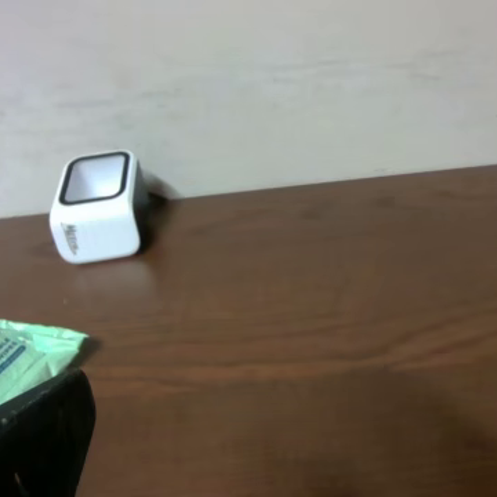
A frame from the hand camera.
Prompt: How far is the teal tissue packet located at (21,352) from my fingertips in cm?
Response: 32.0 cm.

